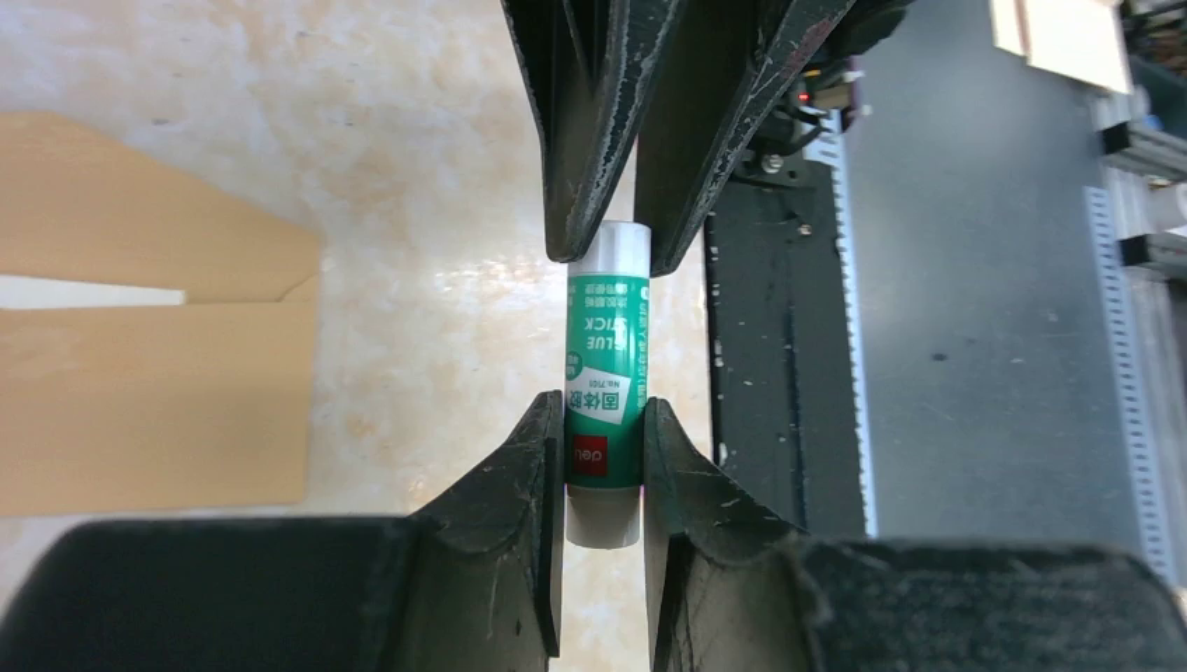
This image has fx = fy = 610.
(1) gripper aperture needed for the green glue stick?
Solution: Roughly 18 mm
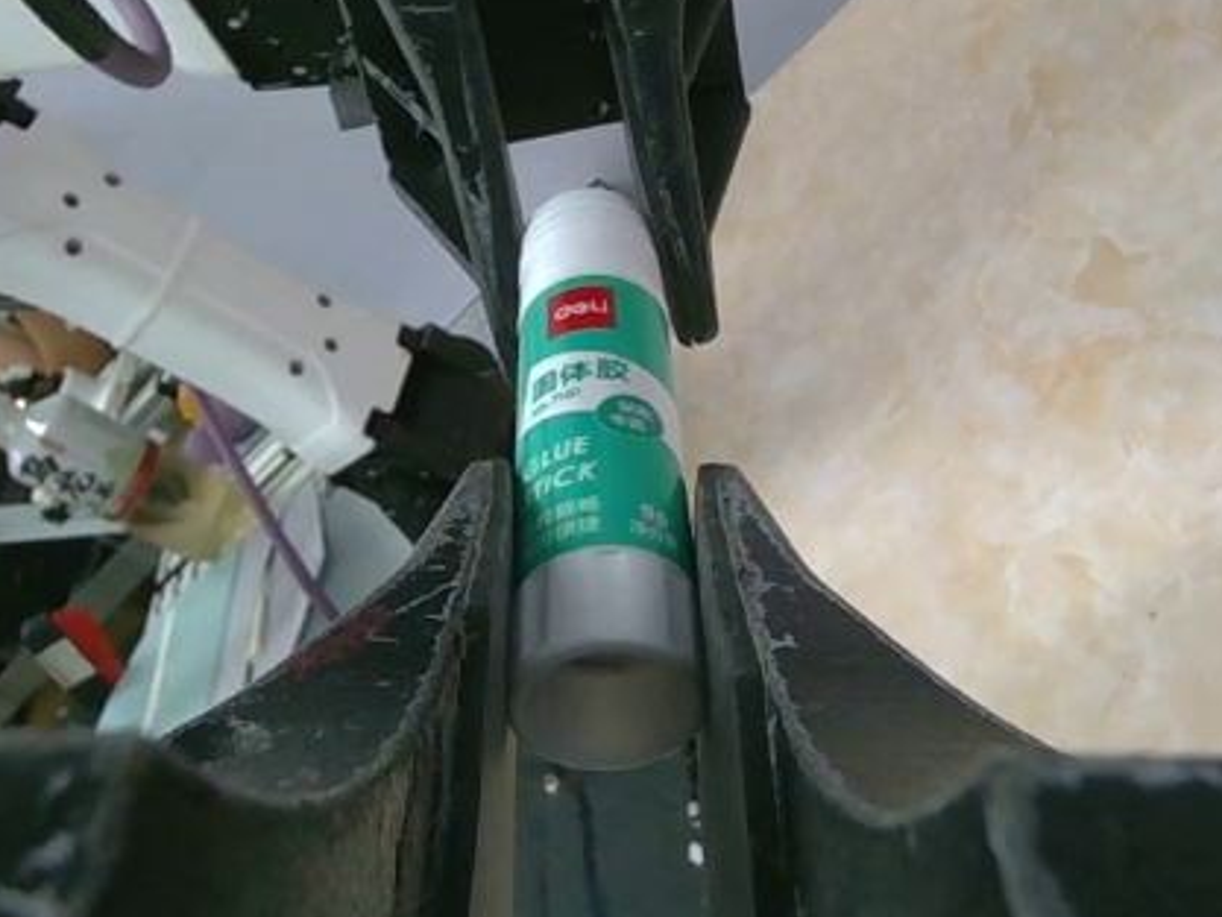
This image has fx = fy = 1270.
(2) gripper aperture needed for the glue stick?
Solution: Roughly 17 mm
